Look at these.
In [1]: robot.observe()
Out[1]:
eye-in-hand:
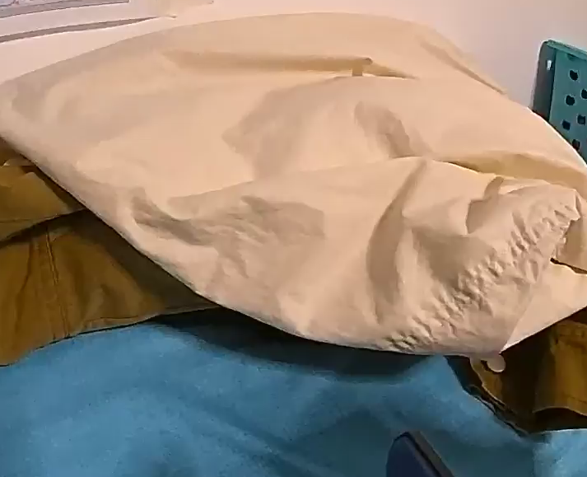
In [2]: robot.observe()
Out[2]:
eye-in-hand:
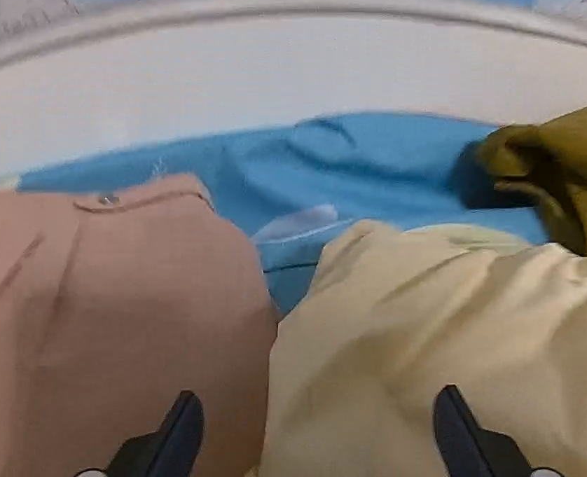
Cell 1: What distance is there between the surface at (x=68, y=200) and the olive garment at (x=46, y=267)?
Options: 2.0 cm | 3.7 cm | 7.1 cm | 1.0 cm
3.7 cm

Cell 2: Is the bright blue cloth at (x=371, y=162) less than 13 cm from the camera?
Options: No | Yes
No

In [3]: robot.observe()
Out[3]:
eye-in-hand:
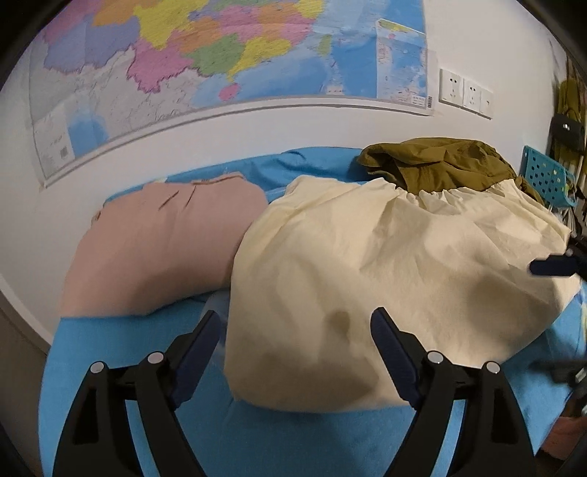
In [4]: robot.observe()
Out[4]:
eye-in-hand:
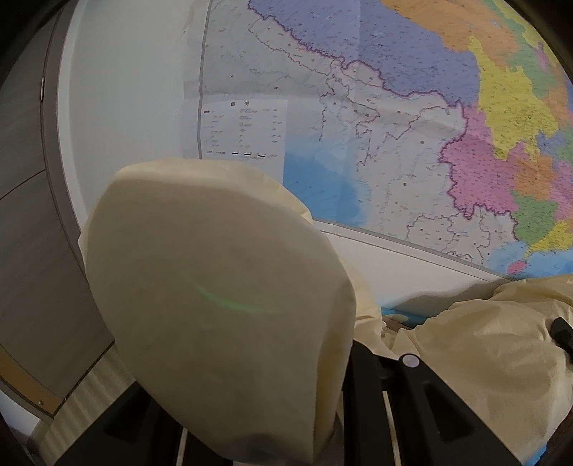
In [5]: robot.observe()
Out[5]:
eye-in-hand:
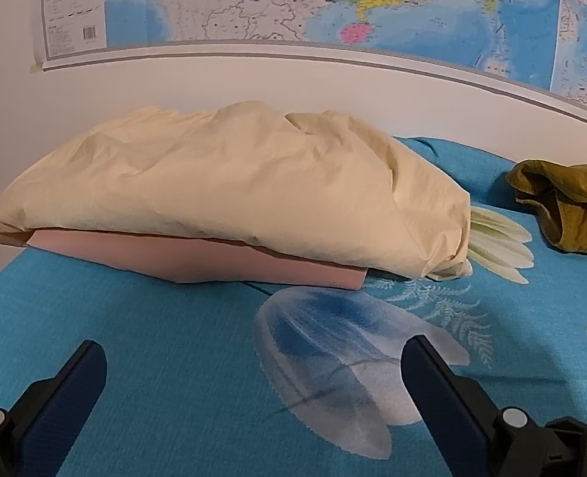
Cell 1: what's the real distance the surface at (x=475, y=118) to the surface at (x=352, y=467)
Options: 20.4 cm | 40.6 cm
20.4 cm

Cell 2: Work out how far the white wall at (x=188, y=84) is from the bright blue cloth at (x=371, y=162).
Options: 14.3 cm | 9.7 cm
14.3 cm

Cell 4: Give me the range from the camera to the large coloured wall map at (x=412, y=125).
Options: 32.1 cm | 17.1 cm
17.1 cm

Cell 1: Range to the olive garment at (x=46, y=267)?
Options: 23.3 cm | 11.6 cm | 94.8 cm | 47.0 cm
23.3 cm

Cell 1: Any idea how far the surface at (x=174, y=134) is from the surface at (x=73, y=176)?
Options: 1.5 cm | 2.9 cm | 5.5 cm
5.5 cm

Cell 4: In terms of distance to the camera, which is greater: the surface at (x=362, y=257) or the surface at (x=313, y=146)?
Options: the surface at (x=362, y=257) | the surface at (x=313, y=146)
the surface at (x=362, y=257)

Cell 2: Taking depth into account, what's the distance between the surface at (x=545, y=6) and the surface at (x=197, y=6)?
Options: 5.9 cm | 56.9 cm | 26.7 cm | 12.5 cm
26.7 cm

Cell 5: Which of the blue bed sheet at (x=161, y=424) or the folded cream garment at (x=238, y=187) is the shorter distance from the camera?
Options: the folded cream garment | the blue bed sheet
the blue bed sheet

